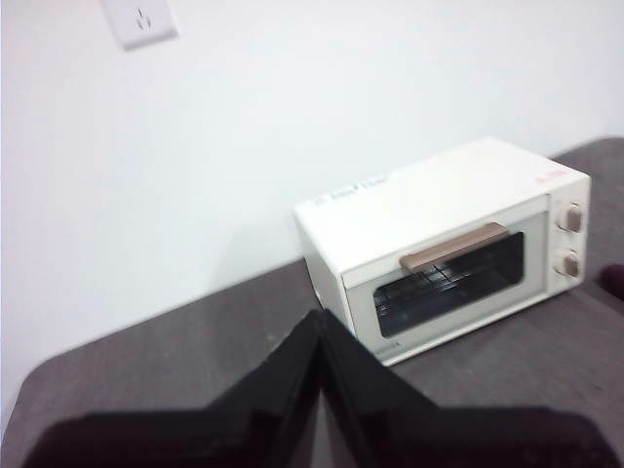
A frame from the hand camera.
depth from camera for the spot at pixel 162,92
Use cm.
71.5
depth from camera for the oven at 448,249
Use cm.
52.0
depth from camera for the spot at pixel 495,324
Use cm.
65.6
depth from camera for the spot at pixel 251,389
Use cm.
8.5
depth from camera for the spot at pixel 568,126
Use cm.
103.2
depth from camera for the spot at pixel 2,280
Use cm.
75.0
